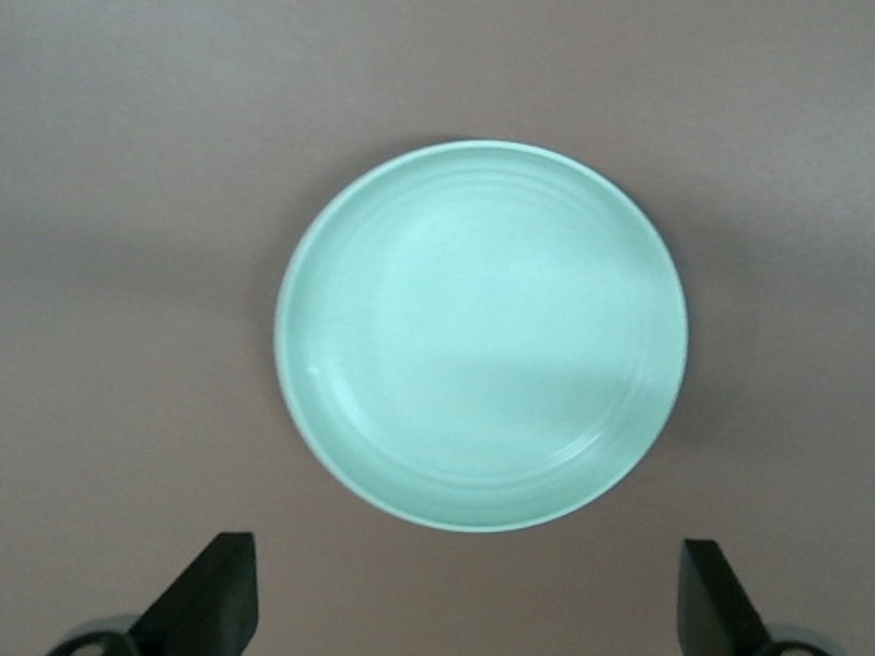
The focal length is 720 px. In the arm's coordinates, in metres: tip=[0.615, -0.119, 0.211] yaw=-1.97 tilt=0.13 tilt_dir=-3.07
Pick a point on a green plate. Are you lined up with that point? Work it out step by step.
Green plate: pixel (481, 336)
Spot straight below the gripper: (468, 339)
Error right in the picture ≈ 0.006 m
Error up in the picture ≈ 0.000 m
Picture right, in the arm's axes = (cos(yaw), sin(yaw)) = (cos(-1.97), sin(-1.97)) = (-0.389, -0.921)
Picture up, in the arm's axes = (-sin(yaw), cos(yaw)) = (0.921, -0.389)
Move = error right * picture right + error up * picture up = 0.006 * (-0.389, -0.921) + 0.000 * (0.921, -0.389) = (-0.002, -0.006) m
Target = tip + move = (0.615, -0.119) + (-0.002, -0.006) = (0.613, -0.125) m
Distance to move = sqrt((-0.002)^2 + (-0.006)^2) = 0.006 m
Lined up (within 0.02 m)? 0.006 < 0.02, so yes
